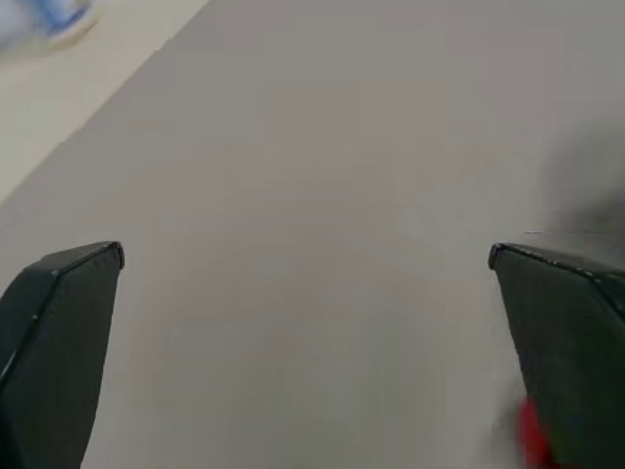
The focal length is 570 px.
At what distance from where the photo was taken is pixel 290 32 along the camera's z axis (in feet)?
1.228

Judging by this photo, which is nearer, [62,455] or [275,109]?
[62,455]

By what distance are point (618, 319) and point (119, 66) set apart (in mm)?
409

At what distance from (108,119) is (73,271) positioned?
1.047 ft

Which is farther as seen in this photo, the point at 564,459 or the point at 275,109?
the point at 275,109

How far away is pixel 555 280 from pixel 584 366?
0.013 m

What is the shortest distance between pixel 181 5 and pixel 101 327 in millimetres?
425

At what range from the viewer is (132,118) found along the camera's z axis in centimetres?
36.0

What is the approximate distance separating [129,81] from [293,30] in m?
0.123

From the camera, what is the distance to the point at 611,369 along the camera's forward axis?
0.240 feet

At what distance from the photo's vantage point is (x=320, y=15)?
379 millimetres

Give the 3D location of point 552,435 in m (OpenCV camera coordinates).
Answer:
(0.035, 0.029, 0.086)

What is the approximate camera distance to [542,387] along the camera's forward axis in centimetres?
8.9

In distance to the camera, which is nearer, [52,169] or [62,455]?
[62,455]

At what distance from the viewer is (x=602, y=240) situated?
0.685ft

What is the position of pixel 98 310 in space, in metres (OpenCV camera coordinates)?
(-0.034, 0.012, 0.087)

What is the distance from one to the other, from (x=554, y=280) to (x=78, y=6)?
1.574ft

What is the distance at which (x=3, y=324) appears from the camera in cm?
6.4

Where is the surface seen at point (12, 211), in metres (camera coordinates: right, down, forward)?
(-0.185, -0.014, 0.330)

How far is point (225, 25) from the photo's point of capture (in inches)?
16.01

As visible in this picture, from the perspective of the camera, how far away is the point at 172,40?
1.364 ft
